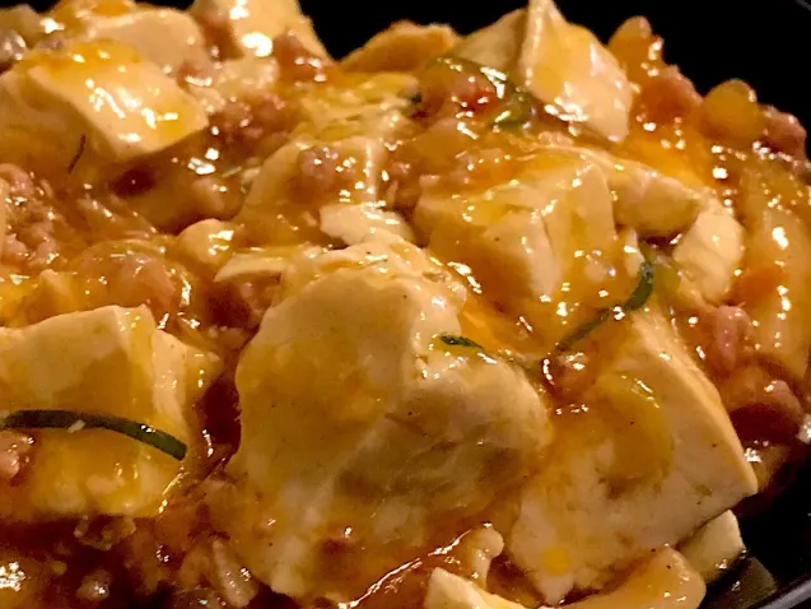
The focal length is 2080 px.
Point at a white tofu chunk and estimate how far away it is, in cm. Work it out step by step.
Position in the image: (368, 421)
Edge pixels: (274, 586), (444, 286)
Span in the image = sqrt((444 - 274)^2 + (586 - 286)^2) = 345 px
Real span: about 3.9 cm
Distance = focal length * real span / span in the image = 2080 * 3.9 / 345 = 23.5 cm
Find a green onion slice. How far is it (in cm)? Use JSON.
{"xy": [77, 426], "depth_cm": 23.8}
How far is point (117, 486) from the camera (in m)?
0.235
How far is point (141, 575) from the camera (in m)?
0.236
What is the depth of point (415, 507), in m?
0.238
